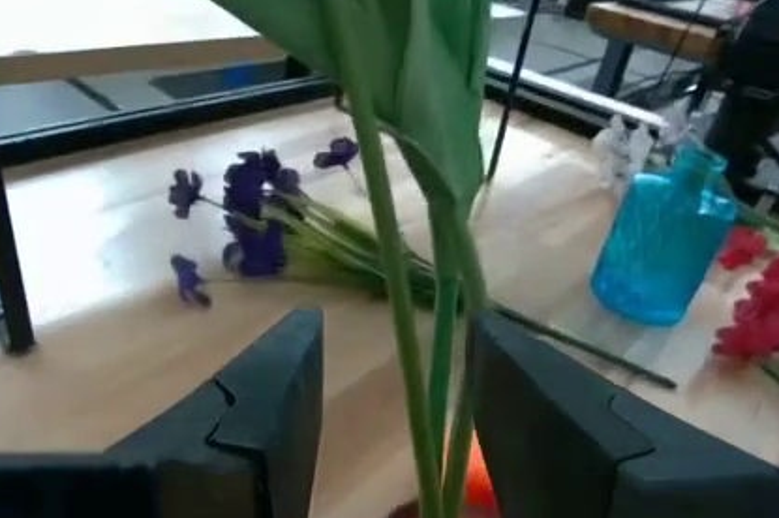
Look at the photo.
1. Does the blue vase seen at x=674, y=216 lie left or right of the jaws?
Right
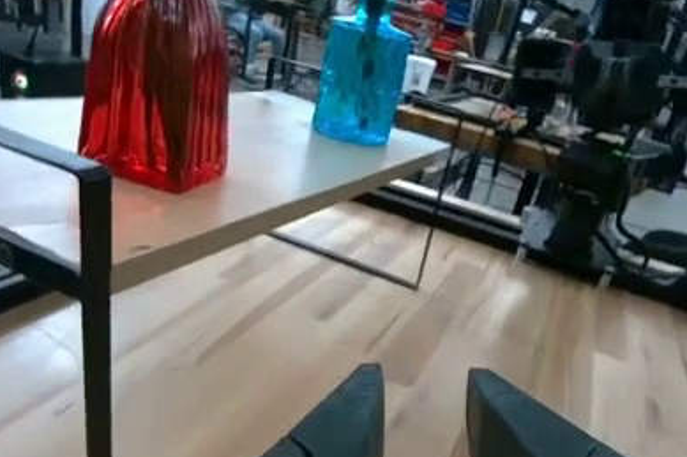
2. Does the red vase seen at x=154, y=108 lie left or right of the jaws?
Left
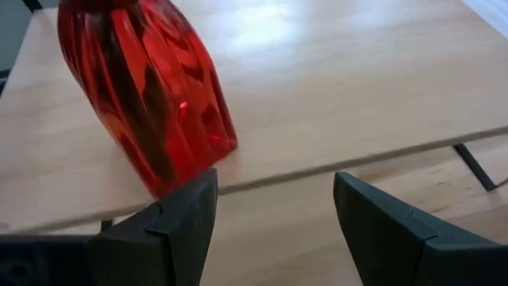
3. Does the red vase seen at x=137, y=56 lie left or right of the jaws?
Left
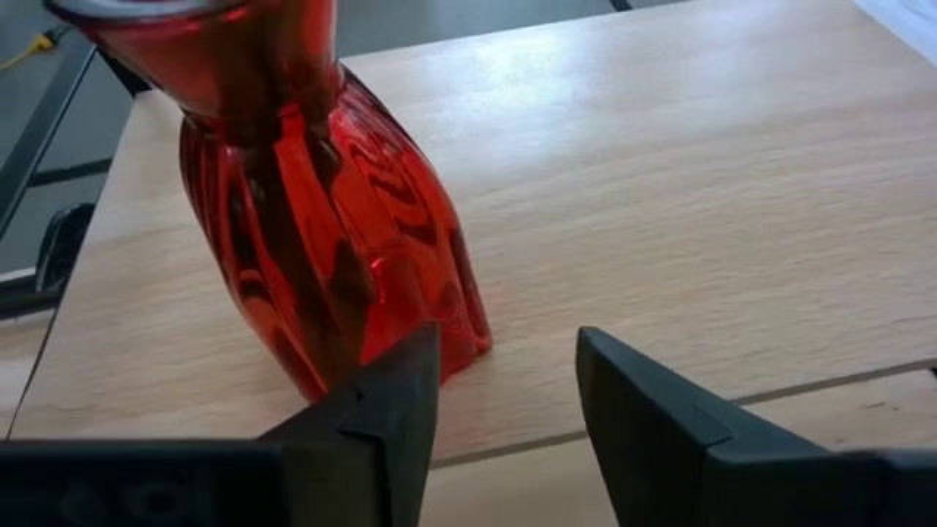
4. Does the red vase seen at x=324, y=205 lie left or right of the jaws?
Left
